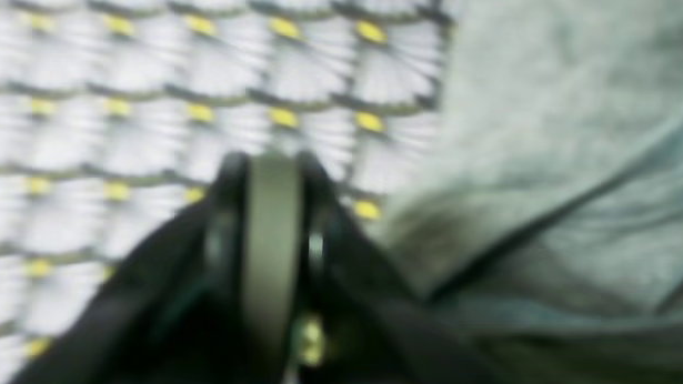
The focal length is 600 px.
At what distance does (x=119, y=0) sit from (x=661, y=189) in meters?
0.168

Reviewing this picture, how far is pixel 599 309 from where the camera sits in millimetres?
185

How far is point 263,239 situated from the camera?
9.5cm

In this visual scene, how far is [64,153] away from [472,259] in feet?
0.422

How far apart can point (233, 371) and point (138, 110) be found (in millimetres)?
109

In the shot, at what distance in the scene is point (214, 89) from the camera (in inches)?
7.18

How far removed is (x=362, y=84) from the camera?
0.605ft

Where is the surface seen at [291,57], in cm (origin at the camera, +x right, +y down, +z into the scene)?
(-1.6, -4.0, 18.3)

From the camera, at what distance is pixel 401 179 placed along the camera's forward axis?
18.5 centimetres

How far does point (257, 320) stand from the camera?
0.096 m

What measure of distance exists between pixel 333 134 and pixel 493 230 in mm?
54

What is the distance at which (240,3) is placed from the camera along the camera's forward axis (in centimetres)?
18.2

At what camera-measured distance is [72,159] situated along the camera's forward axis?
7.11 inches

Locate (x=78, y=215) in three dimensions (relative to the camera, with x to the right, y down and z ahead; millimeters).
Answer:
(-83, 7, 181)

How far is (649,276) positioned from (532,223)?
36 mm

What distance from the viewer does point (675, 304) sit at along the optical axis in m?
0.184

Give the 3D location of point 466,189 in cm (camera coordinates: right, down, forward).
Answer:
(3.6, 0.0, 18.4)
